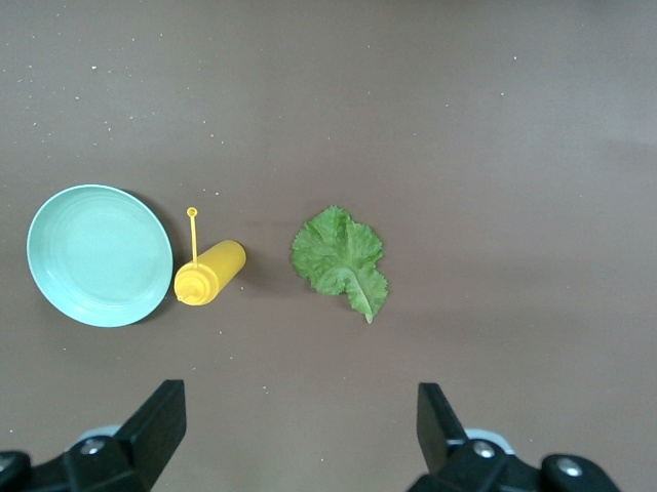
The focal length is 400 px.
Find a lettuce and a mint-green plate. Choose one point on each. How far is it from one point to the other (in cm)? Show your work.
Lettuce: pixel (336, 250), depth ~ 54.7 cm
Mint-green plate: pixel (99, 246), depth ~ 55.3 cm
Difference across the image ~ 33.2 cm
Depth difference = 55.3 - 54.7 = 0.6 cm
Distance = sqrt(difference across the image**2 + depth difference**2) = sqrt(33.2**2 + 0.6**2) = 33.2 cm
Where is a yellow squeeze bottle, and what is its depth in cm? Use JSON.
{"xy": [201, 279], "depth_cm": 41.2}
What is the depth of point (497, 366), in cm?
58.6
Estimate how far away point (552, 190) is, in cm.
53.7
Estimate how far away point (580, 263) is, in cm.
55.6
